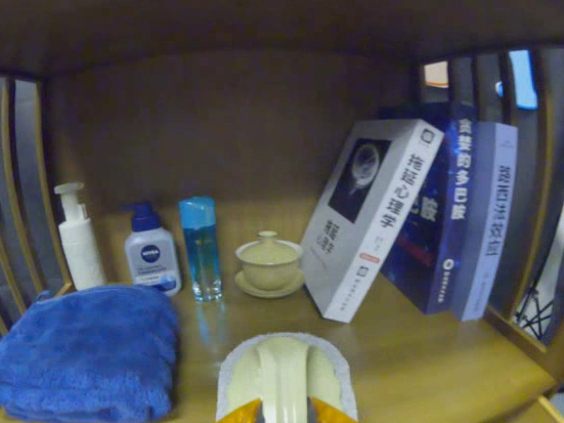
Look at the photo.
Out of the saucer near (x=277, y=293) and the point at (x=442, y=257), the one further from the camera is the saucer near (x=277, y=293).
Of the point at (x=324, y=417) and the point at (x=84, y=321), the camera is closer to the point at (x=324, y=417).
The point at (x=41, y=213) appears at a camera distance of 36 cm.
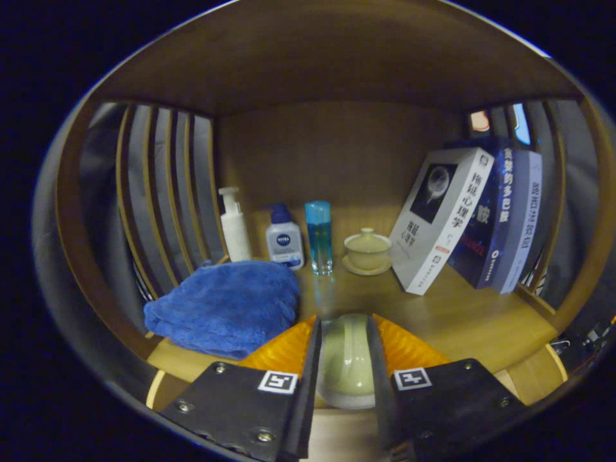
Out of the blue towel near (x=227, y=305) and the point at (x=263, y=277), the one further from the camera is the point at (x=263, y=277).
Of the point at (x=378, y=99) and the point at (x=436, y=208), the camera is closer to the point at (x=436, y=208).
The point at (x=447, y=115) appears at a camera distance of 31 cm.
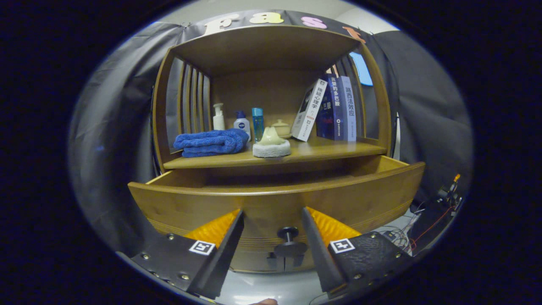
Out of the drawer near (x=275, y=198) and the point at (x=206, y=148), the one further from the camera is the point at (x=206, y=148).
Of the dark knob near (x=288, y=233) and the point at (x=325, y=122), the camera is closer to the dark knob near (x=288, y=233).
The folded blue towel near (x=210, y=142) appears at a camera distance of 29 cm.
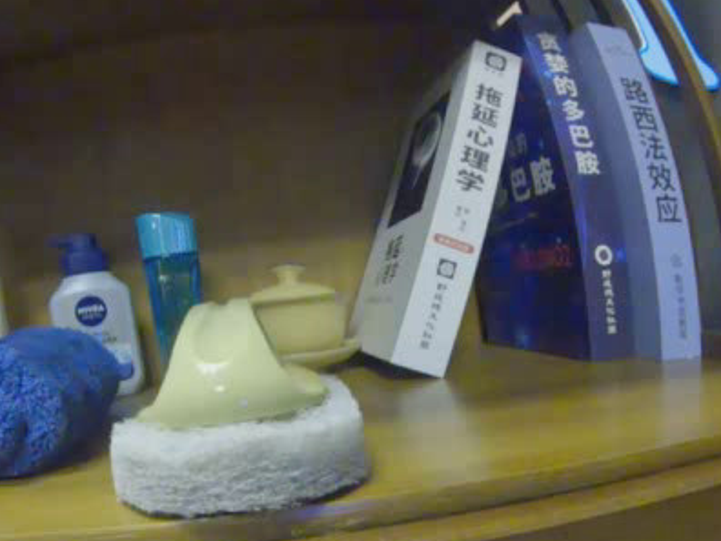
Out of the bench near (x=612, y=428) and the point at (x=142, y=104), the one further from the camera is the point at (x=142, y=104).
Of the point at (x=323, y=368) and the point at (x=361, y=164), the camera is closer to the point at (x=323, y=368).
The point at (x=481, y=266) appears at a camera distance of 49 cm.
